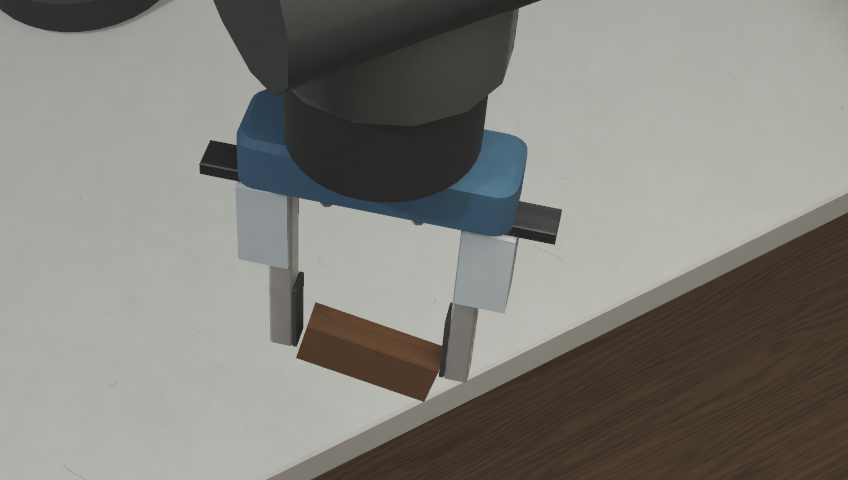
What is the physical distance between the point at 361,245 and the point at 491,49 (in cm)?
46.0

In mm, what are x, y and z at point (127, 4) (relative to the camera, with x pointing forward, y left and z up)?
(1017, 200, 159)

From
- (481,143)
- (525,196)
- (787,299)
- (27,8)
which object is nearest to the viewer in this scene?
(481,143)

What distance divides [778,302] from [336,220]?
33.13 inches

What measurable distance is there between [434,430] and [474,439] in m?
0.04

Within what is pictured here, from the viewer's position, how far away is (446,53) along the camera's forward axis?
18.00 inches

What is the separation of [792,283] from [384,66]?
1.28 m

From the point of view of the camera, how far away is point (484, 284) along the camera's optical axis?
567mm

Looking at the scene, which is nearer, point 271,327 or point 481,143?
point 481,143

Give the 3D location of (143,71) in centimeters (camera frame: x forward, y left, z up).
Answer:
(100.6, 18.7, 11.3)

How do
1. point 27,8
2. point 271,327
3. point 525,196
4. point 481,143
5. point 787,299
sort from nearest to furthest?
point 481,143, point 271,327, point 525,196, point 27,8, point 787,299

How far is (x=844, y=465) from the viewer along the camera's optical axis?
153.1 cm

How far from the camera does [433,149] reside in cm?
49.5

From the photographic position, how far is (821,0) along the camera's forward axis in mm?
1041

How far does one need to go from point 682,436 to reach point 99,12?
2.648ft

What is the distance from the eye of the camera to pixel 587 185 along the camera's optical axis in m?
0.95

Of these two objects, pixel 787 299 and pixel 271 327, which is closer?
pixel 271 327

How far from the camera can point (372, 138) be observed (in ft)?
1.60

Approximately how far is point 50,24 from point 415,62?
62.2cm

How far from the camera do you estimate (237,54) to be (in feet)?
3.33

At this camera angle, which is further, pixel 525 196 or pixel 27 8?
pixel 27 8

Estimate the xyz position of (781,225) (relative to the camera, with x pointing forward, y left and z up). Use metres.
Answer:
(0.933, -0.221, 0.009)

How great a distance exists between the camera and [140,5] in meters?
1.03
